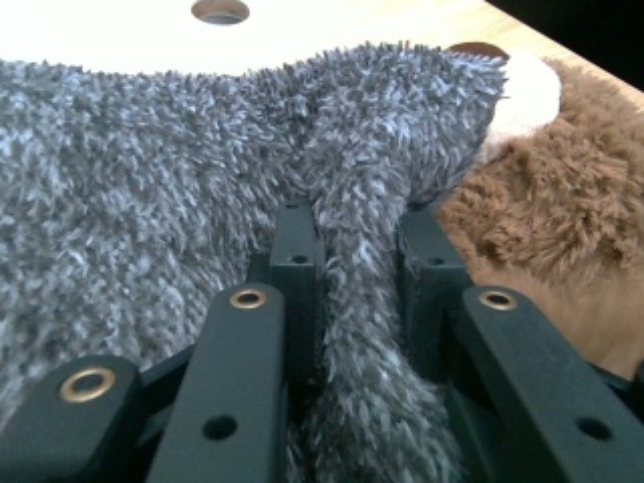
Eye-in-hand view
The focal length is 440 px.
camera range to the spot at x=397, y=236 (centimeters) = 9.3
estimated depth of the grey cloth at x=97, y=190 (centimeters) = 11.1
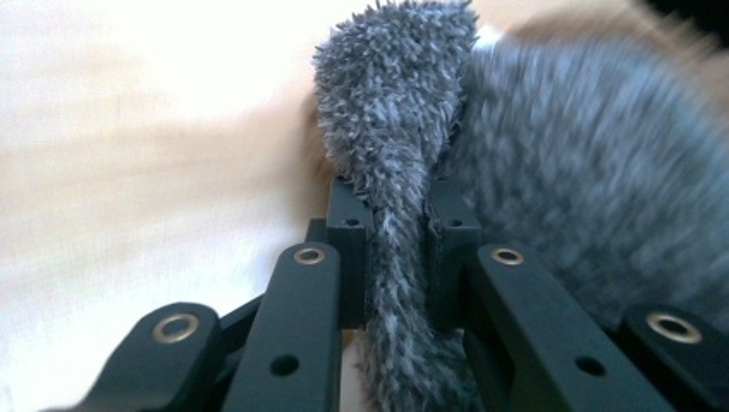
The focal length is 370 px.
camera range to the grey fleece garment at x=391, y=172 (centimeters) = 9.7
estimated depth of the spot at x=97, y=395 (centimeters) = 4.8
